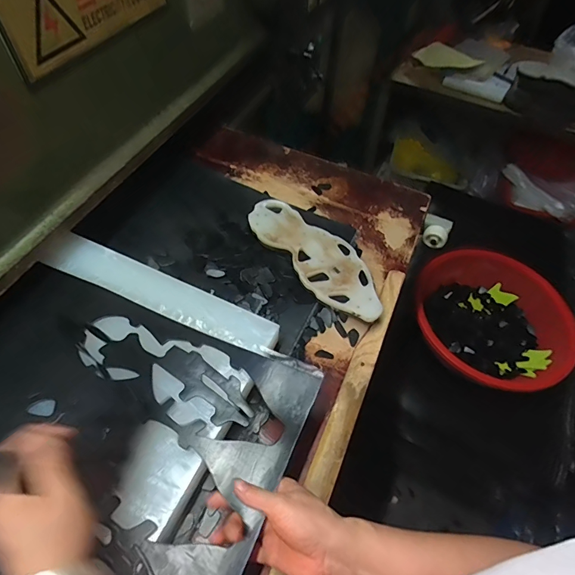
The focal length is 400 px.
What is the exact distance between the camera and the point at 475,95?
49.68 inches

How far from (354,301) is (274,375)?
6.74 inches

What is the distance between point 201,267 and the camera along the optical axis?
2.048 feet

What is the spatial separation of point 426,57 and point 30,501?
151.1 cm

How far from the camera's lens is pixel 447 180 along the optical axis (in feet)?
5.305

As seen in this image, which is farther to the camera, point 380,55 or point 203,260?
point 380,55

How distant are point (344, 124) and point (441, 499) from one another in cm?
142.2

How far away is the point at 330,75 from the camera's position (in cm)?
142.7

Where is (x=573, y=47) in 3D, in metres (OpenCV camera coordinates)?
(0.880, -0.737, 1.208)

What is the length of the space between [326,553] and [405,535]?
0.076 meters

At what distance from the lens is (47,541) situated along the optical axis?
29.6cm

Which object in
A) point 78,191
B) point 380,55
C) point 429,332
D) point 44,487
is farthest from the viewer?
point 380,55

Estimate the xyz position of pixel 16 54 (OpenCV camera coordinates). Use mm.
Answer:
(-281, -241, 417)

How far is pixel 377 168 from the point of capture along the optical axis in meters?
1.811

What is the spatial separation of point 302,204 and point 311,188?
5.0 centimetres

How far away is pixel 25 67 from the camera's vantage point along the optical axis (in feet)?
1.411

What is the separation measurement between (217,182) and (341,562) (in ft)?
1.987

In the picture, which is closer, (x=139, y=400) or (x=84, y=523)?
(x=84, y=523)

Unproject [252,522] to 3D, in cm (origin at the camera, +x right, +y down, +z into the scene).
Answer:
(-3.4, 22.9, 38.4)

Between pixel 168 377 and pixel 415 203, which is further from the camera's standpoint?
pixel 415 203

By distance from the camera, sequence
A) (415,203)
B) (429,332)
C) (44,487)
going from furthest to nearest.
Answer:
(429,332) → (415,203) → (44,487)

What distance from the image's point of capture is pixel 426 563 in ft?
1.102

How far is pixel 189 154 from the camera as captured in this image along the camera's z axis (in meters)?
0.761
